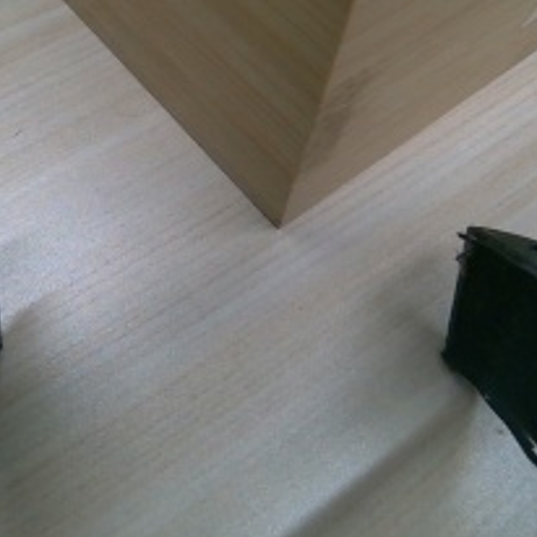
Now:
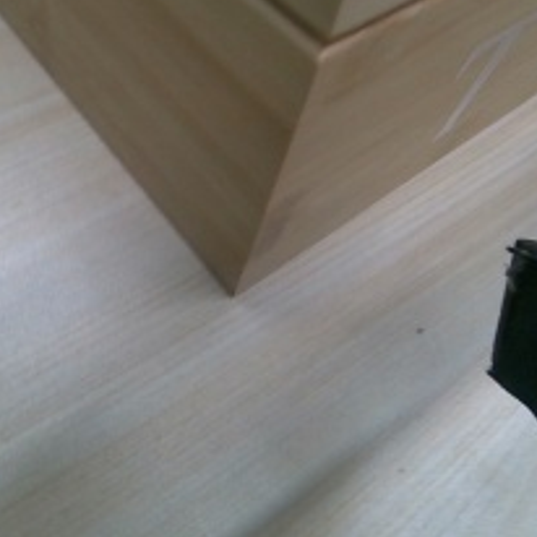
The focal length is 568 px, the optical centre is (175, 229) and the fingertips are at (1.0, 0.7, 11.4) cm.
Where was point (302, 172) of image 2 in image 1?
[368, 45]
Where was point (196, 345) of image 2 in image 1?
[236, 286]
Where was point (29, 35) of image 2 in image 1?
out of view
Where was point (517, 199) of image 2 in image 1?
out of view
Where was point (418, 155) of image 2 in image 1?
[504, 47]
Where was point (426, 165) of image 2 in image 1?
[510, 65]
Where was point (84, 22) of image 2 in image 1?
out of view
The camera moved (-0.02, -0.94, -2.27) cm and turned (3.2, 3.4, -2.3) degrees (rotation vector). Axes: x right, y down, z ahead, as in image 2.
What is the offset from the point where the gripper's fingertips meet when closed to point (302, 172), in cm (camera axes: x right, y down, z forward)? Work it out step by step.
In image 1: (368, 45)
Lens distortion: small
With the camera's turn undone = (368, 45) rotated by (-3.2, -3.4, 2.3) degrees = (335, 89)
Disparity in y = 89 - 172 = -83 px
Pixels from centre = 89 - 229 = -140 px
Depth = (focal length * move down - pixels from centre * move ahead) / disparity = (568 * (-0.94) - (-140) * (-2.27)) / (-83) = (-533.92 - 317.8) / (-83) = -851.72 / (-83) = 10.3 cm
Right of the camera = (x - centre x) * depth / focal length = (302 - 175) * 10.3 / 568 = 2.3 cm
Down from the camera = (y - centre y) * depth / focal length = (172 - 229) * 10.3 / 568 = -1.0 cm
From the fingertips = (right, down, depth) - fingertips = (2.3, -1.0, 10.3) - (1.0, 0.7, 11.4) = (1.3, -1.7, -1.1) cm
If I closed now, would that point be between the fingertips? no
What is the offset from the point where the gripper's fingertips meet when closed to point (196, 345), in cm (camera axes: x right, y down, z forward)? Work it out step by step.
In image 1: (236, 286)
Lens distortion: small
With the camera's turn undone = (236, 286) rotated by (-3.2, -3.4, 2.3) degrees = (199, 320)
Disparity in y = 320 - 345 = -25 px
Pixels from centre = 320 - 229 = 91 px
Depth = (focal length * move down - pixels from centre * move ahead) / disparity = (568 * (-0.94) - 91 * (-2.27)) / (-25) = (-533.92 - (-206.57)) / (-25) = -327.35 / (-25) = 13.1 cm
Right of the camera = (x - centre x) * depth / focal length = (196 - 175) * 13.1 / 568 = 0.5 cm
Down from the camera = (y - centre y) * depth / focal length = (345 - 229) * 13.1 / 568 = 2.7 cm
From the fingertips = (right, down, depth) - fingertips = (0.5, 2.7, 13.1) - (1.0, 0.7, 11.4) = (-0.5, 2.0, 1.7) cm
If I closed now, would that point be between the fingertips? no
